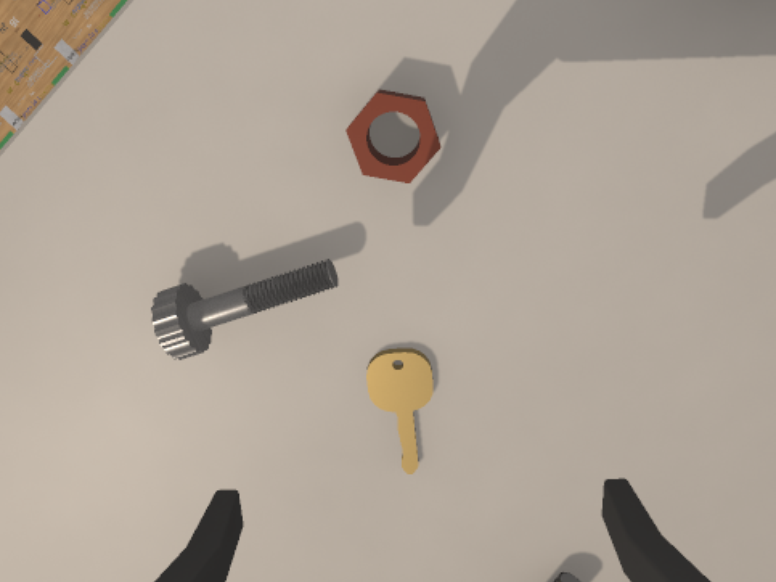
Query: Exercise: find the lateral displacement from the fingertips to the nut located at 386,163. Give it in m.
Result: left by 0.010 metres
Query: left or right to line up w/ the bolt located at 193,315?
Result: left
Query: side-to-side offset of the key located at 402,393 from fingertips
Give it in m.
Result: left by 0.005 metres
Query: vertical gripper-frame offset to the nut located at 386,163? Give it in m.
Result: up by 0.067 metres
